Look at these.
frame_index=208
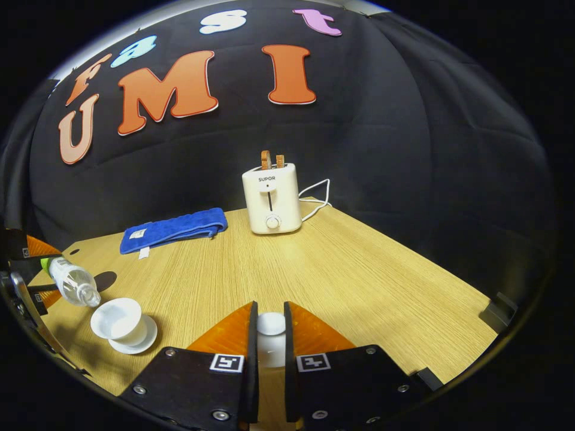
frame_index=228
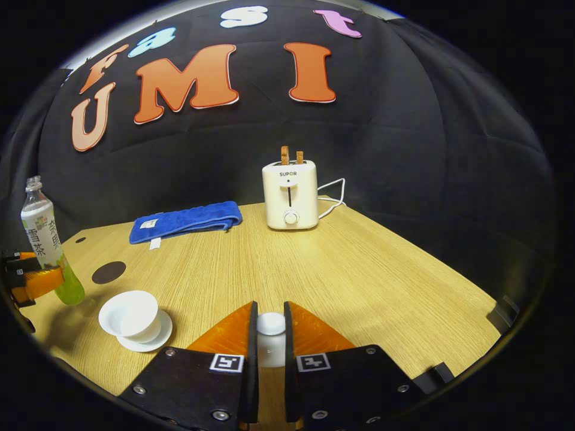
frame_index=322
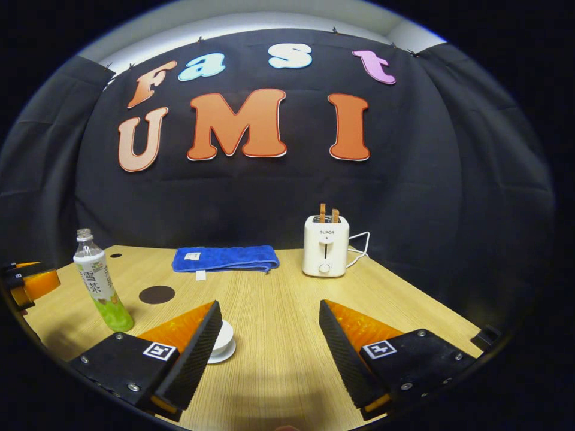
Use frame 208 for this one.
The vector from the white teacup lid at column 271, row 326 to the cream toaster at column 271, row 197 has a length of 346 millimetres.
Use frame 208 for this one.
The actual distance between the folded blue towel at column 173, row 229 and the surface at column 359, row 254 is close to 479 millimetres.
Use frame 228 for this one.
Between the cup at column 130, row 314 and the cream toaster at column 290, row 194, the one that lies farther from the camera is the cream toaster.
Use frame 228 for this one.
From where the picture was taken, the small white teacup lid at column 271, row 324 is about 112 millimetres away.
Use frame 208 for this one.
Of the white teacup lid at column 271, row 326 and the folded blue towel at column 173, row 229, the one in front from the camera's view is the white teacup lid.
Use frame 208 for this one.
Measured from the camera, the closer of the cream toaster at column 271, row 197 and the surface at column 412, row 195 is the cream toaster at column 271, row 197.
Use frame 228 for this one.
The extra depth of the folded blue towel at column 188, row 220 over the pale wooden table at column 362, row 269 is 207 millimetres.
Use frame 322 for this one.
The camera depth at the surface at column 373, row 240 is 765 millimetres.
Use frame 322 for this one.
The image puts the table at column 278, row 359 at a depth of 198 millimetres.
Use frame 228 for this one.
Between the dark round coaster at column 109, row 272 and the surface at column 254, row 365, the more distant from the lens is the dark round coaster at column 109, row 272.
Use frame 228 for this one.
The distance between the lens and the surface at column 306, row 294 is 235 millimetres.
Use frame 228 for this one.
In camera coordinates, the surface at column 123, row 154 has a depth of 448 millimetres.
